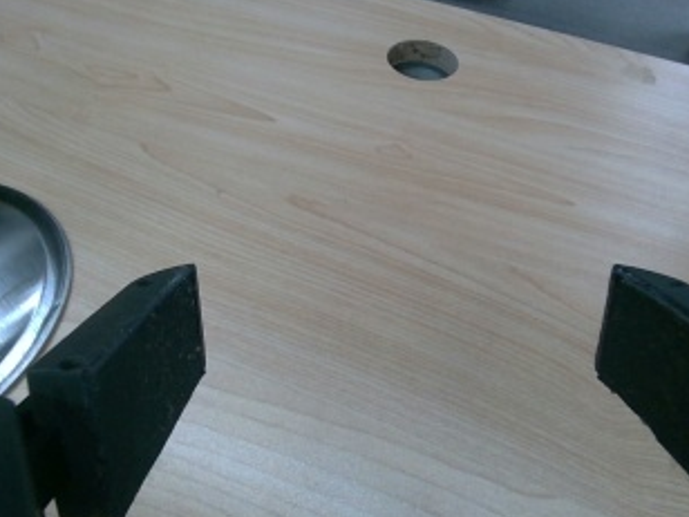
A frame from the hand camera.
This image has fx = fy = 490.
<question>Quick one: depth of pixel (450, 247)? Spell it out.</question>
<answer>twenty-four centimetres</answer>
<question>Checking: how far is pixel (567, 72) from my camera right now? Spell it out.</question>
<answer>thirty-three centimetres</answer>
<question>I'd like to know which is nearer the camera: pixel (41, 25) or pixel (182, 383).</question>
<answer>pixel (182, 383)</answer>
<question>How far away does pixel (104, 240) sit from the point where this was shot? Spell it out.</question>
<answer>twenty-three centimetres</answer>
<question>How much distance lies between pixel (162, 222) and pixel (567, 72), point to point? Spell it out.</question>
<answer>twenty-nine centimetres</answer>
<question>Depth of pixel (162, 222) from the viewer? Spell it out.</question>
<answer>twenty-four centimetres</answer>
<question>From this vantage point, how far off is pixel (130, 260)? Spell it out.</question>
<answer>twenty-three centimetres</answer>
